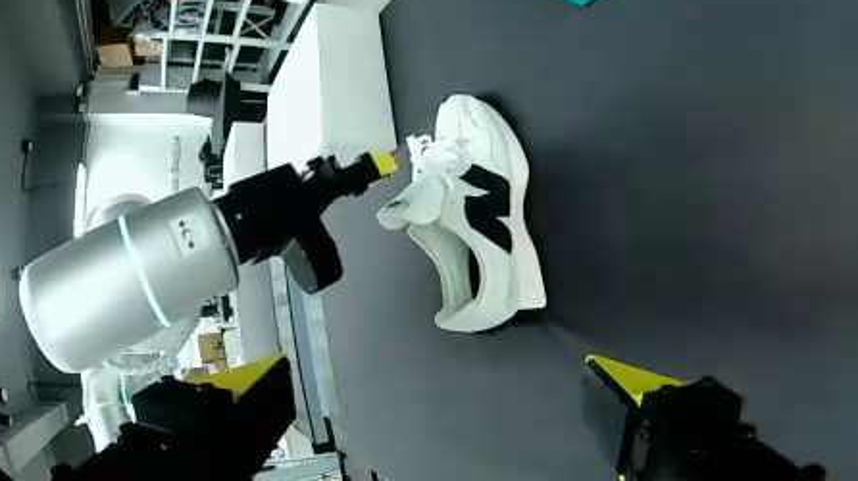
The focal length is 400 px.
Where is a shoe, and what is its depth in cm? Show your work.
Location: (462, 202)
Opposite edges: (426, 137), (515, 314)
Size in pixels = sqrt((515 - 426)**2 + (314 - 137)**2) = 198 px
Real size ~ 23.0 cm
Depth = focal length * real size / size in pixels = 400 * 23.0 / 198 = 46.5 cm
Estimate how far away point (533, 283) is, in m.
0.425
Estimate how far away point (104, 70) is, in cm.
354.3
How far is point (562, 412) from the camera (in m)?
0.418
